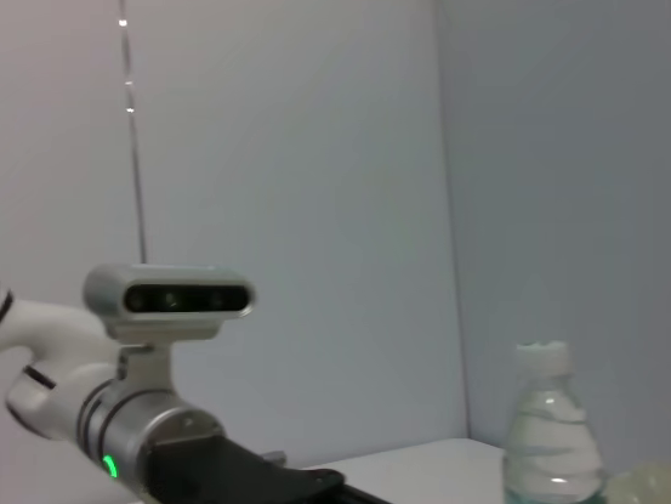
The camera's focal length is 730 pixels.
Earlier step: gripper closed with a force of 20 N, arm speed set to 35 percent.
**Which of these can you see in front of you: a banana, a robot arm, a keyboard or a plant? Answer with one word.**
Arm

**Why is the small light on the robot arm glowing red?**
The small light on the robot arm is glowing green, not red.

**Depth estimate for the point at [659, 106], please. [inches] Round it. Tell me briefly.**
I'd say 25 inches.

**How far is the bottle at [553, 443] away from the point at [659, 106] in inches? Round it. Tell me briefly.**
Close to 14 inches.

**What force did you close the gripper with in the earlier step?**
20 N

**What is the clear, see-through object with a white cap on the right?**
It is a plastic bottle.

